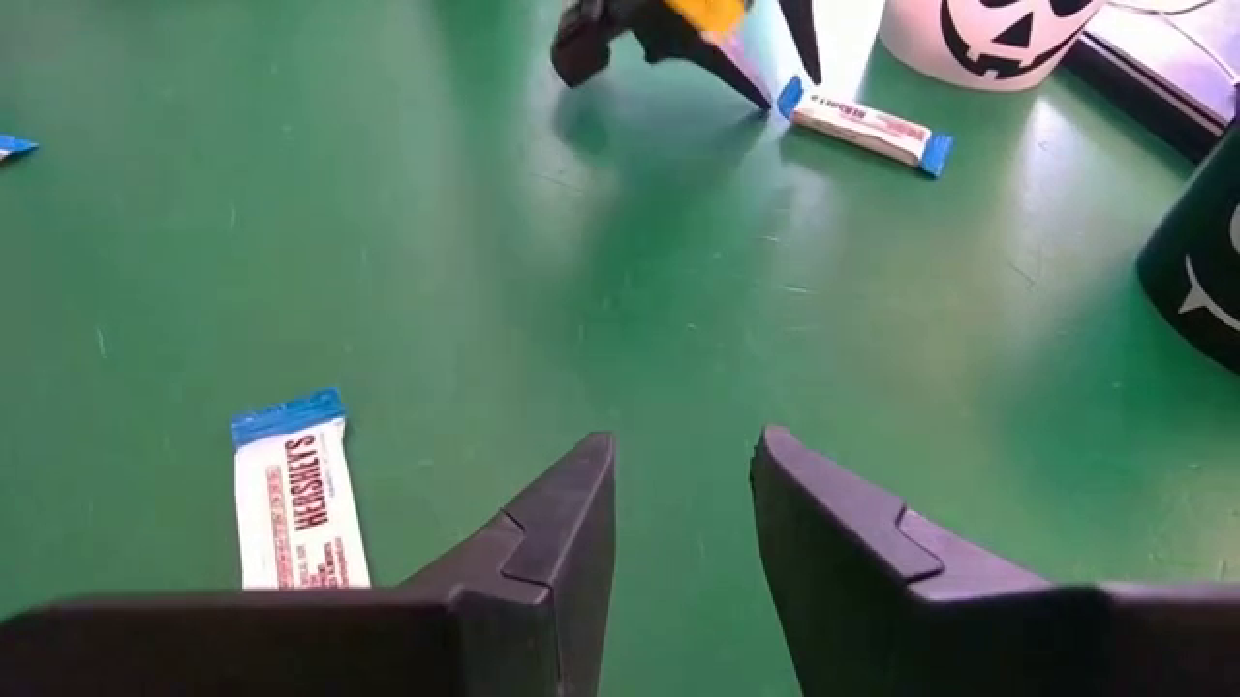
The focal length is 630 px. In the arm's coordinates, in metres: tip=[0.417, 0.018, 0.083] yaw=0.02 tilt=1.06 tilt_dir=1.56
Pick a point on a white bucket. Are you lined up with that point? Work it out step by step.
White bucket: pixel (989, 45)
Spot straight below the gripper: (649, 616)
Offset right in the image ≈ 0.198 m
Offset up in the image ≈ 0.309 m
Image right, in the arm's axes = (cos(yaw), sin(yaw)) = (cos(0.02), sin(0.02)) = (1.000, 0.020)
Image up, in the arm's axes = (-sin(yaw), cos(yaw)) = (-0.020, 1.000)
Move = offset right · image right + offset up · image up = 0.198 · (1.000, 0.020) + 0.309 · (-0.020, 1.000) = (0.192, 0.313) m
New position = tip + move = (0.417, 0.018) + (0.192, 0.313) = (0.609, 0.331) m
Distance to move = √(0.192² + 0.313²) = 0.367 m
Lined up (within 0.02 m)? 0.367 ≥ 0.02, so no
